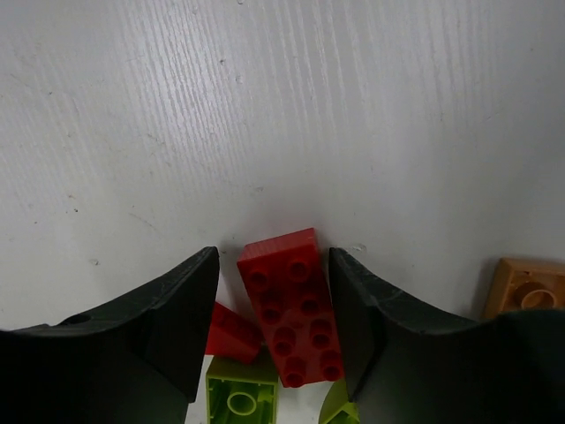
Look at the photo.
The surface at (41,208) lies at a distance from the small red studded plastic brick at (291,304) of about 123 millimeters.
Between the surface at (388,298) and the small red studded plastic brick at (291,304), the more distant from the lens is the small red studded plastic brick at (291,304).
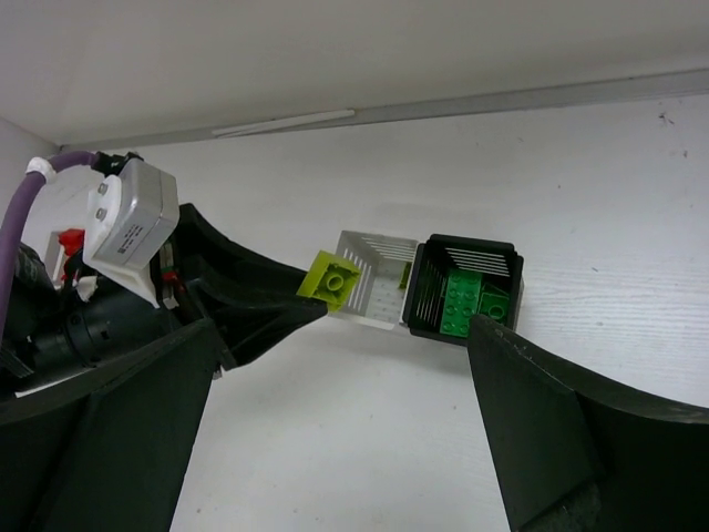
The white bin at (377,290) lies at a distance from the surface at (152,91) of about 438 millimeters.
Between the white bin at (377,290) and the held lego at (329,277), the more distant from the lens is the white bin.
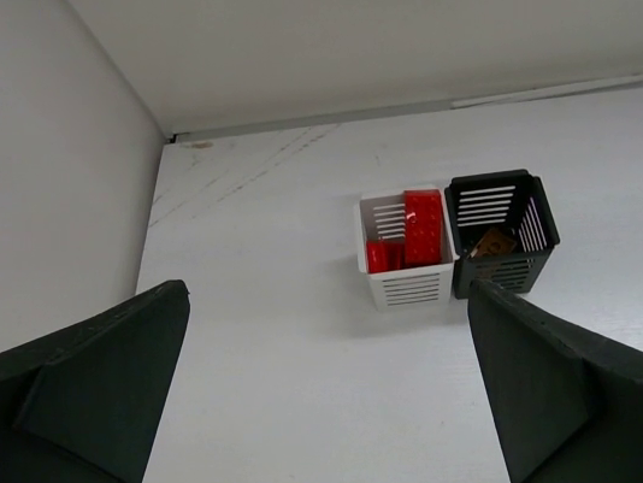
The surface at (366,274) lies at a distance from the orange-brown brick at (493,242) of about 167 millimeters.
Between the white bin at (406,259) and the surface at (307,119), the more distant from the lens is the surface at (307,119).
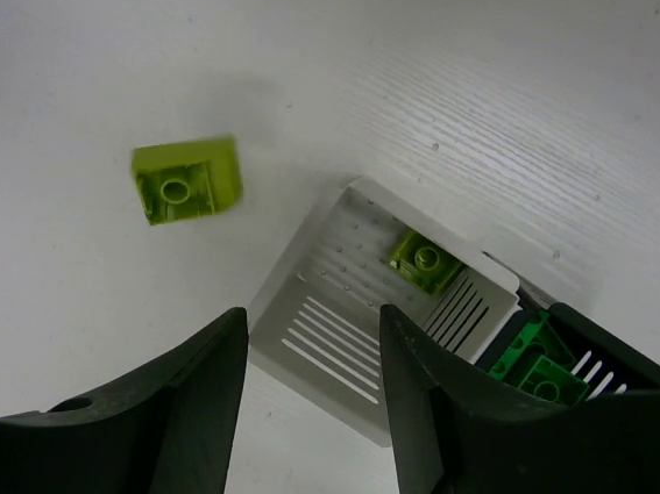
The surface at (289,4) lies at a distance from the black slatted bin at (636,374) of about 243 millimeters.
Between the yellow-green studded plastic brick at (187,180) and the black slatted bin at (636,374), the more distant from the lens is the yellow-green studded plastic brick.
